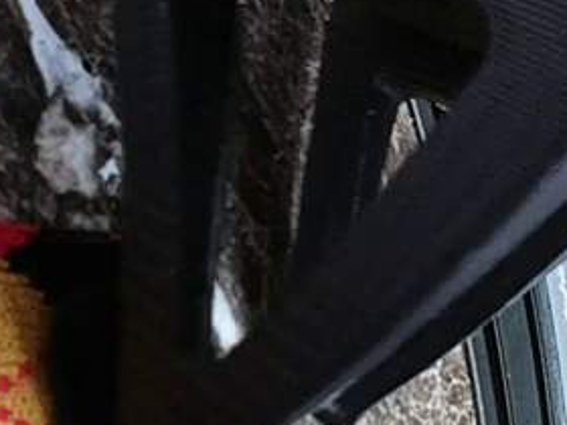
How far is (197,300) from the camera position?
0.079 m

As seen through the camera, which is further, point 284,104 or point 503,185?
point 284,104

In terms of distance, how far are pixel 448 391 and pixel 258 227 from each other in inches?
2.90

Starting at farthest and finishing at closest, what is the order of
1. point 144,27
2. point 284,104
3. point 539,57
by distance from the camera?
point 284,104
point 144,27
point 539,57

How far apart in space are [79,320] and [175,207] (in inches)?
0.98

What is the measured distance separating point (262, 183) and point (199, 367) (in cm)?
5.7

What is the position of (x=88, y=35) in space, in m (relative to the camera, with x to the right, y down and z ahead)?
(-0.030, -0.029, 0.106)

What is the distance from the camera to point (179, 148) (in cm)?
7.6

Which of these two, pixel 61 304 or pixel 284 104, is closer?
pixel 61 304

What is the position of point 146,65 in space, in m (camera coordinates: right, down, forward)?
(-0.014, -0.016, 0.074)

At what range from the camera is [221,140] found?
0.082 m

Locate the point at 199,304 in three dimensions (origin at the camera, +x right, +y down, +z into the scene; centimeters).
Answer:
(-1.0, 1.1, 8.0)

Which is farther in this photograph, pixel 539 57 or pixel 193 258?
pixel 193 258

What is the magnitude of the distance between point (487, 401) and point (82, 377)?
0.127 meters

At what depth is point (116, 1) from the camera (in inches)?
2.87

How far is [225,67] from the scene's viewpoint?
8.2 cm

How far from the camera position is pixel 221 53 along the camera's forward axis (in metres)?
0.081

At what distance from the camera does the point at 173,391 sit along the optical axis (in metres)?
0.078

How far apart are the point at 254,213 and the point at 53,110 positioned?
42 mm

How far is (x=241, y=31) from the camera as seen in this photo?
8.4 cm

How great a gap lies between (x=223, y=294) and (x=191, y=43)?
5.3 centimetres

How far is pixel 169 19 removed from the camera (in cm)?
7.2

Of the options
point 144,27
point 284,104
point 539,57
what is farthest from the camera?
point 284,104
